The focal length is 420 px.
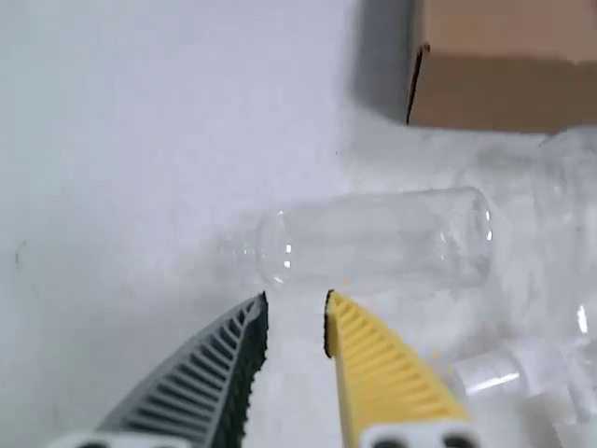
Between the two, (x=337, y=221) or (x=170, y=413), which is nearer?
(x=170, y=413)

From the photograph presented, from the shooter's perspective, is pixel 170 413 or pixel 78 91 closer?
pixel 170 413

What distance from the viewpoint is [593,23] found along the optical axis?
22.8 centimetres

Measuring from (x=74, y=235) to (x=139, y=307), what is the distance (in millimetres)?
54

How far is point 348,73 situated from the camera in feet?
0.826

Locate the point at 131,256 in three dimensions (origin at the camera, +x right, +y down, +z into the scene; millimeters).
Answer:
(-84, 16, 212)

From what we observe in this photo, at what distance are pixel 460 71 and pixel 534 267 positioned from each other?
0.325ft

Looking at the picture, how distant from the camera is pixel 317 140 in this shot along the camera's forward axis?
0.234m

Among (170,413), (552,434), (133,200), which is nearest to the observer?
(170,413)

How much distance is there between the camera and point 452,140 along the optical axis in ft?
0.754

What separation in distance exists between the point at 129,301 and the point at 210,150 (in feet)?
0.295

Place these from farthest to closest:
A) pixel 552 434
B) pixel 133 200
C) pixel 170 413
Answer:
1. pixel 133 200
2. pixel 552 434
3. pixel 170 413

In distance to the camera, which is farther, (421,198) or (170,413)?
(421,198)

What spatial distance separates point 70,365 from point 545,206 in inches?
9.40

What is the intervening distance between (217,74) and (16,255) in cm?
14.8

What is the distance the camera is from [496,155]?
22.6cm

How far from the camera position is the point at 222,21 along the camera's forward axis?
0.903 ft

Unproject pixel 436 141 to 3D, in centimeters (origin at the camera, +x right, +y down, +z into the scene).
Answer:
(7.4, -4.5, 23.0)

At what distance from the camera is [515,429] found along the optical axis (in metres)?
0.171

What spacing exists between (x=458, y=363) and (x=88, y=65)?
0.270 meters

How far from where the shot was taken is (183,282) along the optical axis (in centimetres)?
20.5

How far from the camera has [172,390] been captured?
8.5 cm

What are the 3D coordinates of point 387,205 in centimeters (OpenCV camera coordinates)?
(4.5, -0.9, 21.6)
